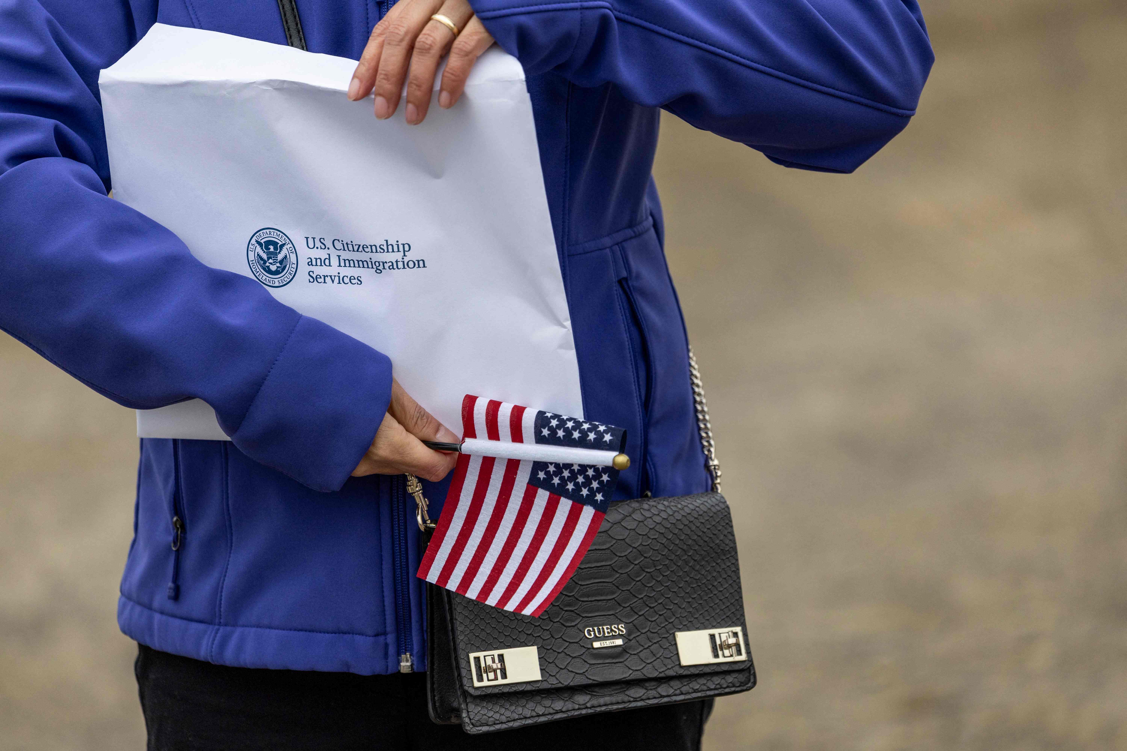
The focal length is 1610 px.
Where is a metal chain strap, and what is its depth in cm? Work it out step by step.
Position in the image: (703, 422)
Edge pixels: (690, 347), (717, 492)
Size in pixels = sqrt((717 - 690)^2 + (492 - 347)^2) = 147 px
True size: about 11.1 cm
Distance = focal length * true size / size in pixels = 1610 * 11.1 / 147 = 121.6 cm
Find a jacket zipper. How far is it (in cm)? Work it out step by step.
Position in the image: (648, 373)
Edge pixels: (628, 278), (648, 492)
Size in pixels = sqrt((648 - 628)^2 + (492 - 278)^2) = 215 px
True size: about 14.9 cm
Distance = focal length * true size / size in pixels = 1610 * 14.9 / 215 = 111.6 cm
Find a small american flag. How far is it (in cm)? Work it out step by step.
Position in the image: (520, 510)
Edge pixels: (474, 598), (565, 418)
Size in pixels = sqrt((565 - 474)^2 + (598 - 418)^2) = 202 px
True size: about 12.9 cm
Distance = focal length * true size / size in pixels = 1610 * 12.9 / 202 = 102.8 cm
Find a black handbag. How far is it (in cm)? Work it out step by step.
Position in the image: (604, 622)
Edge pixels: (428, 699), (736, 557)
Size in pixels = sqrt((736 - 428)^2 + (699 - 557)^2) = 339 px
True size: about 22.9 cm
Distance = focal length * true size / size in pixels = 1610 * 22.9 / 339 = 108.8 cm
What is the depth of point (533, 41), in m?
0.950
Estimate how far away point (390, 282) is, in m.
0.990
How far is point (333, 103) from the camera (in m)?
0.967
